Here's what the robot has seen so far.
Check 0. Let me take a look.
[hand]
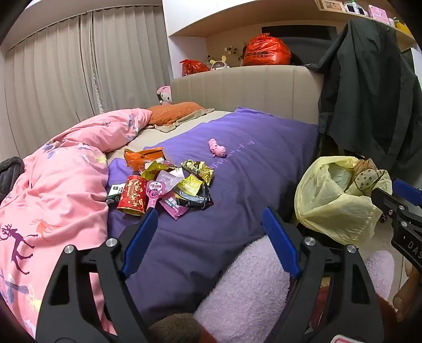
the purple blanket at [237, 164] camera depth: 19.0 inches.
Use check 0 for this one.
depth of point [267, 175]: 16.4 inches.
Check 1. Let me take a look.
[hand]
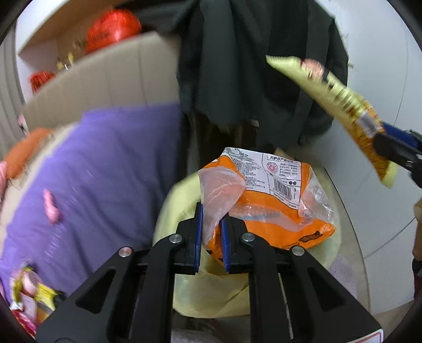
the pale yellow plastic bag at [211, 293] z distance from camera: 5.1 inches.
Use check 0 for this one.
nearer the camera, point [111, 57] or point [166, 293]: Point [166, 293].
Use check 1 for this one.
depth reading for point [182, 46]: 18.8 inches.
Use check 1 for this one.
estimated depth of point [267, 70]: 14.8 inches.
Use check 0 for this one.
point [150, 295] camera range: 7.4 inches.
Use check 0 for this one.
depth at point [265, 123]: 30.4 inches.
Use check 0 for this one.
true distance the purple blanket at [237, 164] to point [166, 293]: 15.4 inches.
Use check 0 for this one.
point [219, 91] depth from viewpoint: 45.2 inches.
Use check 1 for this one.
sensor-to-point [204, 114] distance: 22.1 inches.
